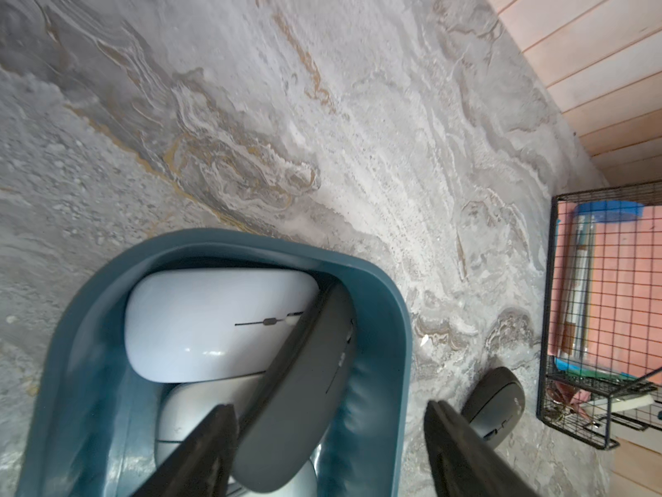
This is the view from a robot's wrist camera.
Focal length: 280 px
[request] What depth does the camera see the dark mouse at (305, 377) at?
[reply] 0.142 m
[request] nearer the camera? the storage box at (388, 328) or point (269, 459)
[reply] Point (269, 459)
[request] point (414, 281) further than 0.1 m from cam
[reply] Yes
